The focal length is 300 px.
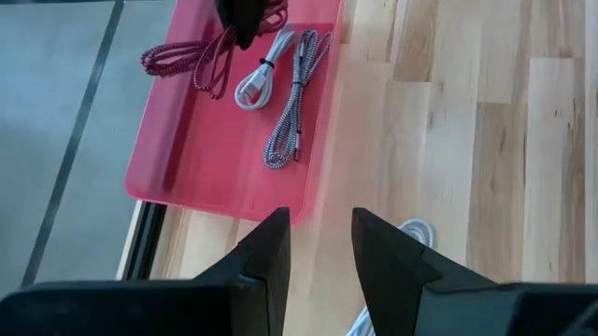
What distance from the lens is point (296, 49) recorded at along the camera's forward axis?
33.4cm

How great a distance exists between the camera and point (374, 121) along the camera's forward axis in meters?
0.310

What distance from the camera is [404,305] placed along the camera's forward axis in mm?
67

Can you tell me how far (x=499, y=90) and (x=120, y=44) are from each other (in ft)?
6.068

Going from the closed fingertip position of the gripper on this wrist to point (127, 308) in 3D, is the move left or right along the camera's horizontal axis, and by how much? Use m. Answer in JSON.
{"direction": "left", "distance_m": 0.030}

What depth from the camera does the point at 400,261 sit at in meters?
0.068

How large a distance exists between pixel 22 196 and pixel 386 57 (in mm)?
1976

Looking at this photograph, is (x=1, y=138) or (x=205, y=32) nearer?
(x=205, y=32)

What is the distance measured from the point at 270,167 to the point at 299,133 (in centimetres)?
4.8

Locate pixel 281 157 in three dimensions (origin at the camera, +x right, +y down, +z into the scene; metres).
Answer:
(-0.020, -0.014, 0.317)

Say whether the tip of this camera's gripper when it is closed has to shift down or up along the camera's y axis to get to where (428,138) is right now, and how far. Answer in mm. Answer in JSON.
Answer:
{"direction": "up", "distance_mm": 50}

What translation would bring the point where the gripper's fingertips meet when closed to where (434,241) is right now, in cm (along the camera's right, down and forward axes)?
(11.1, 4.5, 16.2)

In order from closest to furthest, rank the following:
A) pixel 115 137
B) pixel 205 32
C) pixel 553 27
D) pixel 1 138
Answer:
pixel 553 27 → pixel 205 32 → pixel 115 137 → pixel 1 138

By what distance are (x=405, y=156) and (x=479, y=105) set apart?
3.35 inches

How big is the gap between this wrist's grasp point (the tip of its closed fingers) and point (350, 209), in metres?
0.191

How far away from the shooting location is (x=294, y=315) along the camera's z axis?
0.288m

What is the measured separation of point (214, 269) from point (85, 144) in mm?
1809

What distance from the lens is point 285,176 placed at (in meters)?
0.319

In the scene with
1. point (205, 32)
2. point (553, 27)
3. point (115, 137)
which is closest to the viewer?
point (553, 27)

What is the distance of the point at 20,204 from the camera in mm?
1539

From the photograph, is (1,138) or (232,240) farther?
(1,138)

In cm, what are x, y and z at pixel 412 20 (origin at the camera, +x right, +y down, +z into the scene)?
(12.0, -16.3, 32.5)

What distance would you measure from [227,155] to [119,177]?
4.374 feet

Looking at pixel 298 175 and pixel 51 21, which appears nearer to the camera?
pixel 298 175

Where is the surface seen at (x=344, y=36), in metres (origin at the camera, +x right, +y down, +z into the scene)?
(0.049, -0.152, 0.342)

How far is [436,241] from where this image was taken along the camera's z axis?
27.1 centimetres

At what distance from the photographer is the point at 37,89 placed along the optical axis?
1.683 m
